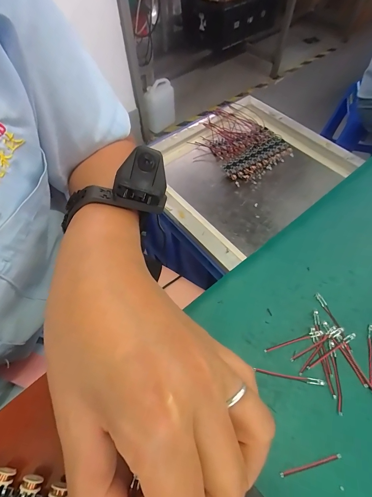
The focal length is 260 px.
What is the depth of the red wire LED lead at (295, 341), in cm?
20.0
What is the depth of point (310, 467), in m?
0.16
